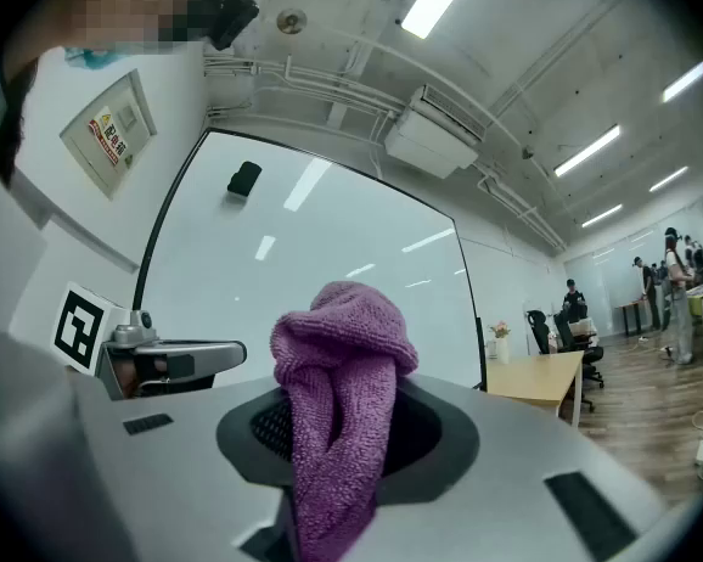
Query: Give a pixel on the cloth, and its distance along the optical axis in mm.
Result: (338, 387), 65mm
Query: Point to a whiteboard.
Result: (332, 265)
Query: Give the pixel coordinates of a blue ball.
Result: I'd need a view that shows the blue ball, and this one doesn't.
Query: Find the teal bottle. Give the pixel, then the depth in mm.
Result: I'd need a view that shows the teal bottle, and this one doesn't.
